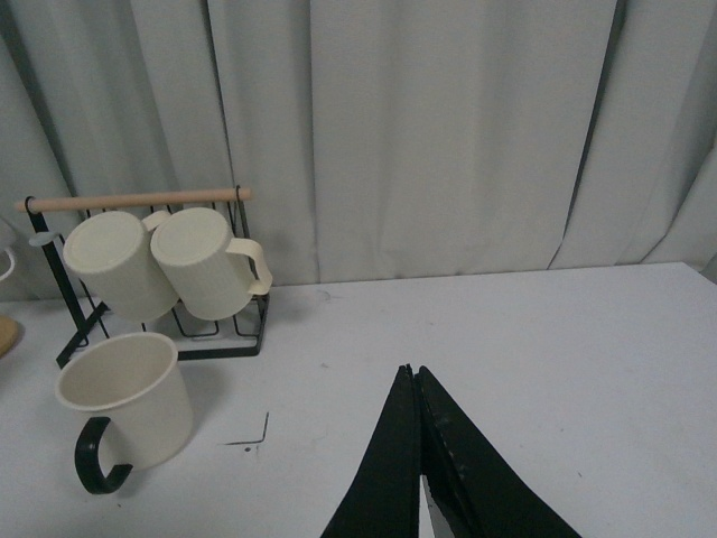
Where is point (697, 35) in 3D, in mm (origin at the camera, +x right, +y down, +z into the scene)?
(350, -248, 459)

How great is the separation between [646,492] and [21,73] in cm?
71.1

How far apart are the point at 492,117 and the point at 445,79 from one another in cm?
7.2

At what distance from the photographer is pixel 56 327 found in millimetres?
575

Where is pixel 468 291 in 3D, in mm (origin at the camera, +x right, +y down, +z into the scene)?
(152, 24, 621)

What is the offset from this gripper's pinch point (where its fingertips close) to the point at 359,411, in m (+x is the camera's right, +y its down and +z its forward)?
(-0.008, 0.112, 0.336)

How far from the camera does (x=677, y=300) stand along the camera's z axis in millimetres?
590

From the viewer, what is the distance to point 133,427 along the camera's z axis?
13.73 inches

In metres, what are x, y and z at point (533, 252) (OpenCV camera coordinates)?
(0.248, -0.031, 0.633)

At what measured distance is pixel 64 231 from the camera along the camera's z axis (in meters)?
0.52

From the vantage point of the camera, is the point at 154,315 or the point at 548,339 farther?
the point at 548,339

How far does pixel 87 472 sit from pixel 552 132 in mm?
555

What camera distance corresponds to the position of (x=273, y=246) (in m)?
0.59

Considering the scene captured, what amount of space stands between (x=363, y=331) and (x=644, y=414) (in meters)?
0.30

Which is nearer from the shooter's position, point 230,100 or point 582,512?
point 582,512

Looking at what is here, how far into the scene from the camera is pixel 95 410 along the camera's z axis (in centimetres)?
32.8

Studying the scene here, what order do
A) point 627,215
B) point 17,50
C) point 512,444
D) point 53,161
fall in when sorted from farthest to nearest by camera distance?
point 627,215 > point 53,161 > point 17,50 > point 512,444

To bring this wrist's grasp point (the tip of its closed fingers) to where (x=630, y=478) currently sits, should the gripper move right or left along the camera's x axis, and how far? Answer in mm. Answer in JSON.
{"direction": "right", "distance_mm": 218}

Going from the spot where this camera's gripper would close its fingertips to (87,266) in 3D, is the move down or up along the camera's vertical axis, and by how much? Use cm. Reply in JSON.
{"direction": "up", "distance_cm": 3.0}

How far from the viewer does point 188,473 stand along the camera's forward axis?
1.249 feet

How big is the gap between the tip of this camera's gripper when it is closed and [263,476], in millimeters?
327

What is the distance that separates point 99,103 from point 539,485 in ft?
1.82

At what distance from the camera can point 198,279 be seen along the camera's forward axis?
421 mm

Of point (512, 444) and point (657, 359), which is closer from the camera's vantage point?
point (512, 444)

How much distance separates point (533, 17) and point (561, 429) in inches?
15.96

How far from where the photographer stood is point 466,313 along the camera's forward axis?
57.6cm

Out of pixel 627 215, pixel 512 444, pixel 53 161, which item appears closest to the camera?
pixel 512 444
